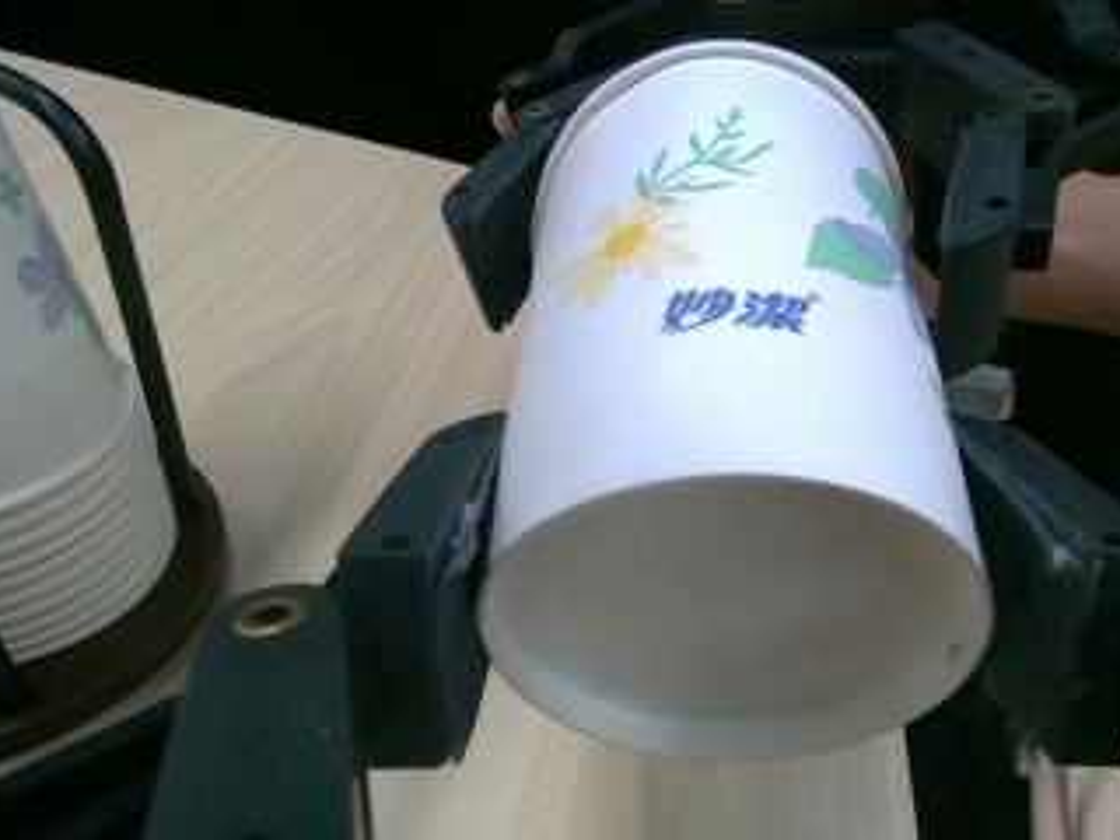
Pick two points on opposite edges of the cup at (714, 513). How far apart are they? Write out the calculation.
True size ~ 9.1 cm
Edges: (620, 72), (766, 757)
Size in pixels = sqrt((766 - 620)**2 + (757 - 72)**2) = 700 px
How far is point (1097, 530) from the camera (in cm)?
7.0
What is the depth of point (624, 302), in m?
0.08
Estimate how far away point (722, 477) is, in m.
0.07
